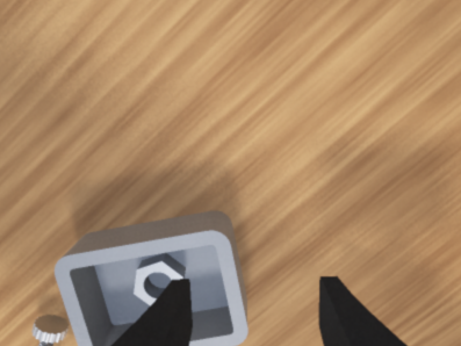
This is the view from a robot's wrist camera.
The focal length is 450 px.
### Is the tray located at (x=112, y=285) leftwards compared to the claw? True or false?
true

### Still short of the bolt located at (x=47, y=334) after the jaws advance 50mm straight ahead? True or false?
true

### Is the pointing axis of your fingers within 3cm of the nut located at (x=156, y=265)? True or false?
false

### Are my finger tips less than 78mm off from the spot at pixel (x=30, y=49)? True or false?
false

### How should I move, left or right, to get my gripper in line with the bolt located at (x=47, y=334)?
left

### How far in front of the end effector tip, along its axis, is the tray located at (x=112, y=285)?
11.5cm

